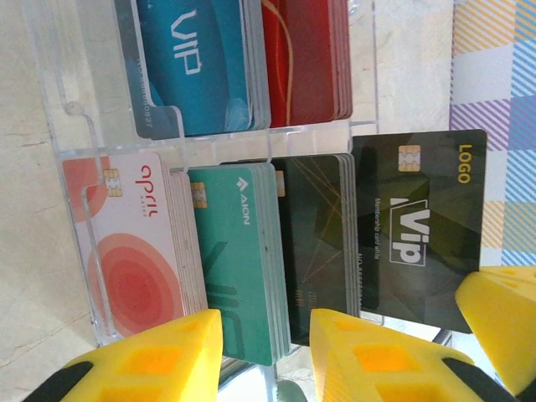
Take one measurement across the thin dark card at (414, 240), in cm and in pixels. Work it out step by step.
True size: about 8.7 cm
Edge pixels: (411, 320), (419, 133)
Size in the image = sqrt((419 - 411)^2 + (320 - 133)^2) = 187 px
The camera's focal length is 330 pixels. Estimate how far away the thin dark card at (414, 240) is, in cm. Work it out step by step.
Depth = focal length * true size / size in the image = 330 * 8.7 / 187 = 15.4 cm
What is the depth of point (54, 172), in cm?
14.1
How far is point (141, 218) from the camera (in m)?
0.129
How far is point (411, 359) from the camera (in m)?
0.063
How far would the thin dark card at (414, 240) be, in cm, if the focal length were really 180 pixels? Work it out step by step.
Depth = focal length * true size / size in the image = 180 * 8.7 / 187 = 8.4 cm
